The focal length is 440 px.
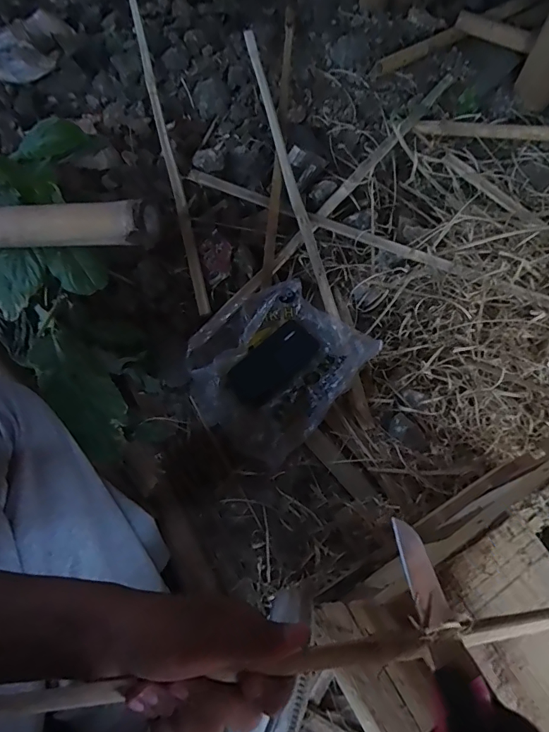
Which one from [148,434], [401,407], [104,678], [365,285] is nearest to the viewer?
[104,678]

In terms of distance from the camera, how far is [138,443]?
0.62 meters

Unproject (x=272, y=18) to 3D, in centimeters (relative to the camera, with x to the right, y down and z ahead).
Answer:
(-0.5, -91.2, 116.3)

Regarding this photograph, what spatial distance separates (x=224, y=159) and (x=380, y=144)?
0.36 meters

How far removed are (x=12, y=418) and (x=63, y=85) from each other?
1013mm

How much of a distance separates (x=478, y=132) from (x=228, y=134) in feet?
1.93

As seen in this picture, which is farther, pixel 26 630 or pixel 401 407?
pixel 401 407

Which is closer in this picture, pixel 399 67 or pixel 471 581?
pixel 471 581

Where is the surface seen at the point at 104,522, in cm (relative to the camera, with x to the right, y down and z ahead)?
(-19.0, 17.5, 49.5)

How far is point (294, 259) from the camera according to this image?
0.87 metres

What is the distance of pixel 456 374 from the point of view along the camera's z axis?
2.543 feet

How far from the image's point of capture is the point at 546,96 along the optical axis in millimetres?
1071

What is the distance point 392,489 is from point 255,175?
0.70 m

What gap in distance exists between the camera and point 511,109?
1.10m

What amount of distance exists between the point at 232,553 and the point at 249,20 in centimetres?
127.3

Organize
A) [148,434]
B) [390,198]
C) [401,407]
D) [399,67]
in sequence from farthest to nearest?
[399,67], [390,198], [401,407], [148,434]

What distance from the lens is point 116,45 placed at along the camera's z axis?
3.565 feet

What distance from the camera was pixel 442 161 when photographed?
1.02 m

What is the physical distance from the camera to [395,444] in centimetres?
70.5

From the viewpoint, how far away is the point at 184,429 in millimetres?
705

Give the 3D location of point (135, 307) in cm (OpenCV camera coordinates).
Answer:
(-25.7, -10.9, 81.8)

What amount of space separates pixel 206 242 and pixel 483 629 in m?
0.77

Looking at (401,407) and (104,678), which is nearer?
(104,678)
